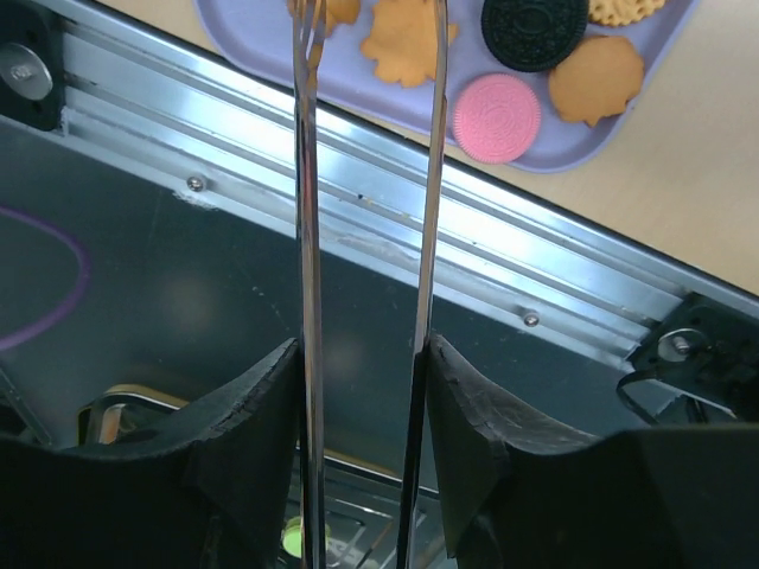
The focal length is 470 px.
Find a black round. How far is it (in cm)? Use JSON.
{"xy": [534, 26], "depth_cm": 20.7}
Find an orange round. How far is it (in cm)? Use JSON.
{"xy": [595, 78], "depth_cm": 21.9}
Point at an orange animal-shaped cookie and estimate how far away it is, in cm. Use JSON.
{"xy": [407, 42], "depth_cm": 22.1}
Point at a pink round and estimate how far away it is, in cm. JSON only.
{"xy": [497, 116], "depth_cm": 23.7}
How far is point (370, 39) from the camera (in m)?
0.224
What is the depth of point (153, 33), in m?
0.250
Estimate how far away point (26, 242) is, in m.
0.343
